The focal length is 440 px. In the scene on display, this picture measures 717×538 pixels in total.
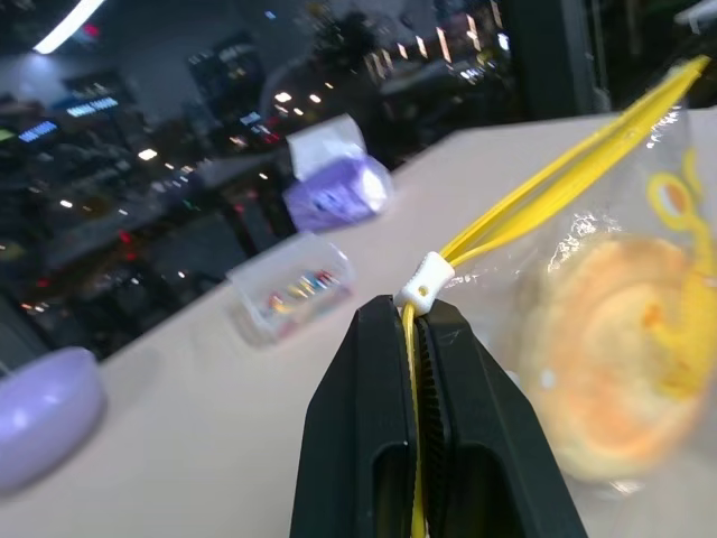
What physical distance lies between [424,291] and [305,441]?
38 millimetres

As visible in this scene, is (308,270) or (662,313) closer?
(662,313)

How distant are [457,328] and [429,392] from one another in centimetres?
1.4

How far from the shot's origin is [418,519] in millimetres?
66

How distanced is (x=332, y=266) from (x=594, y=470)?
33.4 centimetres

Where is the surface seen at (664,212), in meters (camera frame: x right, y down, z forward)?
(0.100, -0.019, 0.143)

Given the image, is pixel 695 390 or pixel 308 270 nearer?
pixel 695 390

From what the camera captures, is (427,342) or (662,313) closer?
(427,342)

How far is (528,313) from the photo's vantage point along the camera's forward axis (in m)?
0.14

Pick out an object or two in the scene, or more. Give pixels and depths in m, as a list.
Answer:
- white slider (425, 294): 0.087 m

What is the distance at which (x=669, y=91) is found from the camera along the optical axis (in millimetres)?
124

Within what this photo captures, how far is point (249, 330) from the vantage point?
0.41 meters

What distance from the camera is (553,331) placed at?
0.14m

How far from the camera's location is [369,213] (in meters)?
0.53

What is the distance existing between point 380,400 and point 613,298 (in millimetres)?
108

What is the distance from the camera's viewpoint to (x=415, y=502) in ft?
0.22

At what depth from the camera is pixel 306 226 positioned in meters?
0.56

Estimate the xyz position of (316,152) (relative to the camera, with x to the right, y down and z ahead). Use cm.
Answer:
(-5.4, -15.1, 56.2)
